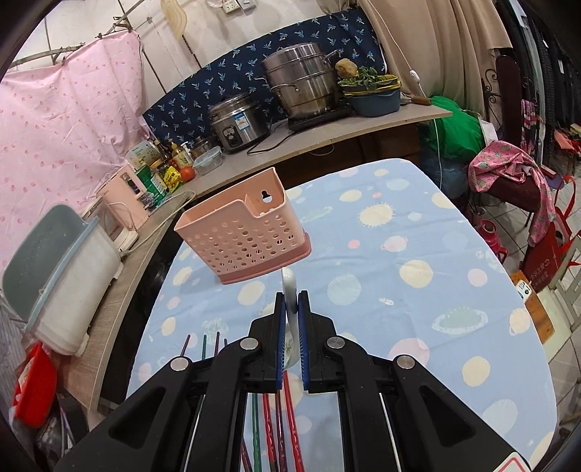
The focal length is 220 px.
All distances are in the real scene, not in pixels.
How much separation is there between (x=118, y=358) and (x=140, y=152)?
1102 mm

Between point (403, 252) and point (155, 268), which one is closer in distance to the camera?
point (403, 252)

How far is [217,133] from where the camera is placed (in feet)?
3.101

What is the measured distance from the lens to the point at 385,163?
0.505 meters

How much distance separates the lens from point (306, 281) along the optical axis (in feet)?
1.123

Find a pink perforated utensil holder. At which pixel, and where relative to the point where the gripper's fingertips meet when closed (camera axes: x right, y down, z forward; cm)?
(241, 240), offset (-8.0, -4.3, 21.8)

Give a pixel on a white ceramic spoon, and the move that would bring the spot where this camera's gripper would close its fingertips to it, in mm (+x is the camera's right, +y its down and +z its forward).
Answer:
(289, 291), offset (-2, -14, -22)

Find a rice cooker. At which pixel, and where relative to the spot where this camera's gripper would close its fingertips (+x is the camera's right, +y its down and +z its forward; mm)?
(236,122), offset (-254, -588, 763)

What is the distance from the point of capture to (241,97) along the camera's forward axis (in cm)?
86.3

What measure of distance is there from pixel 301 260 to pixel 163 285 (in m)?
0.388

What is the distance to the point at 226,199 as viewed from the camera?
36.8 cm

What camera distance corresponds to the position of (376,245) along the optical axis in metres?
0.334

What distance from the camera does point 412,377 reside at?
2.03 inches

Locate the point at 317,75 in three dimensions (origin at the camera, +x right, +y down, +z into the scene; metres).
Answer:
(0.101, -0.666, 0.705)

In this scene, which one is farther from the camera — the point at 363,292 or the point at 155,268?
the point at 155,268

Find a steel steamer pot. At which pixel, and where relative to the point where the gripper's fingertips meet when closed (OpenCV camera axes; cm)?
(301,85), offset (3.6, -65.6, 59.6)

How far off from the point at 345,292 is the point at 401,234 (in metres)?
0.132

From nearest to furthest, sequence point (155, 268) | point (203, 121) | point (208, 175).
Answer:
1. point (155, 268)
2. point (208, 175)
3. point (203, 121)

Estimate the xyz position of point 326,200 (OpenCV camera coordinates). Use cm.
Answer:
(7.4, -9.3, 47.9)

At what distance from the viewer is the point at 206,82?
0.962 m

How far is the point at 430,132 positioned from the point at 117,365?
1.548 metres
